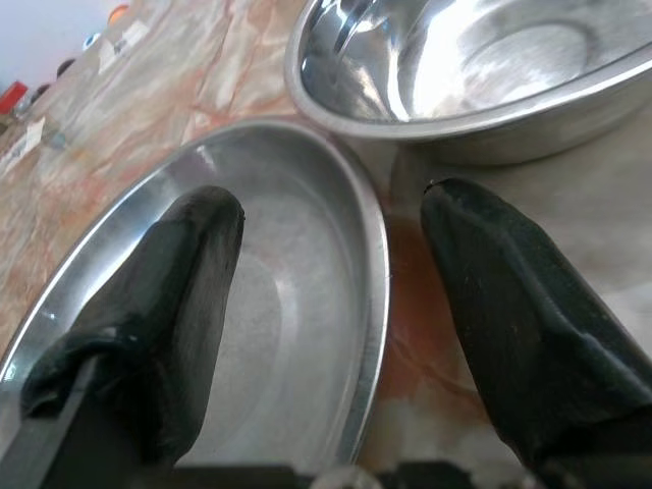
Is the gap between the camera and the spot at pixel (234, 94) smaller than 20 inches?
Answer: yes
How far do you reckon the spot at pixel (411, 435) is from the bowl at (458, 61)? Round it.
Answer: approx. 5 inches
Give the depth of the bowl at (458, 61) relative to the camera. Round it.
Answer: approx. 6 inches
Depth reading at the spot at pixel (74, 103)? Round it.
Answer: approx. 22 inches
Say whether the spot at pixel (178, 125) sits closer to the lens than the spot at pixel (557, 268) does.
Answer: no
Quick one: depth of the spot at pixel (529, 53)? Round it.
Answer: approx. 5 inches
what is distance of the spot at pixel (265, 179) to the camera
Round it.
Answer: approx. 7 inches
